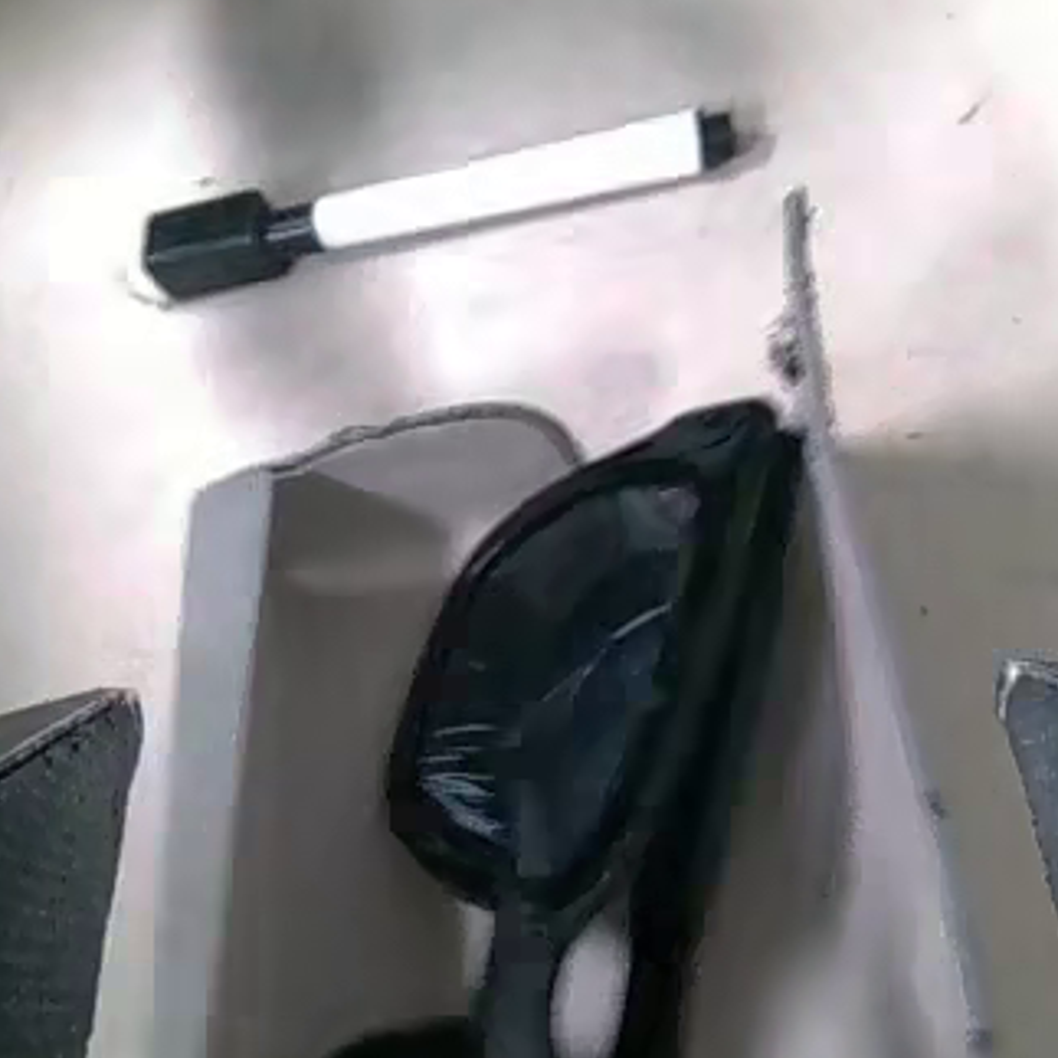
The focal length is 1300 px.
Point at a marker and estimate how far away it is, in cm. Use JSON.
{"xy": [230, 240], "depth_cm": 22.3}
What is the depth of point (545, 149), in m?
0.208
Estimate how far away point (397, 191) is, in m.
0.217
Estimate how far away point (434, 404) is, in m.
0.205
